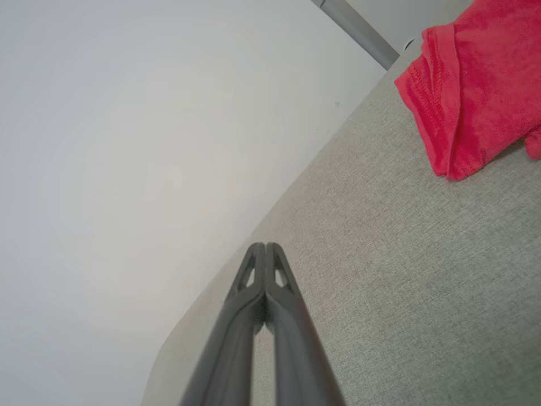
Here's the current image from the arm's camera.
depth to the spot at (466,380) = 137mm
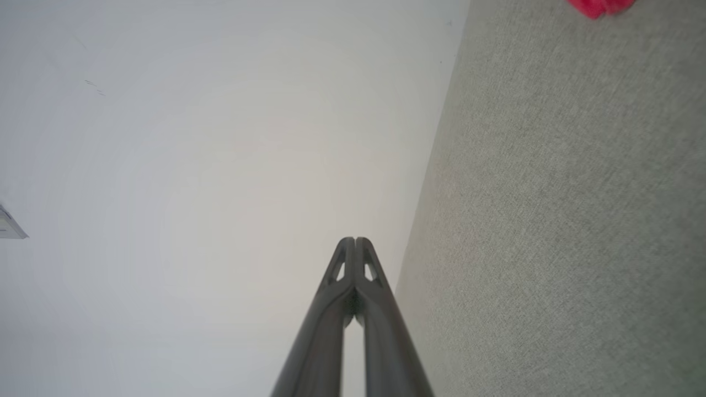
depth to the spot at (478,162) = 249mm
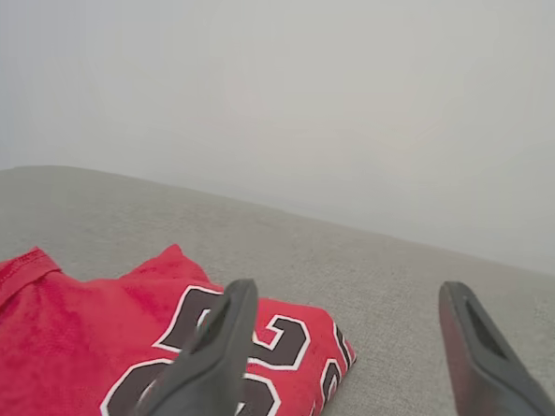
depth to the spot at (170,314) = 271mm
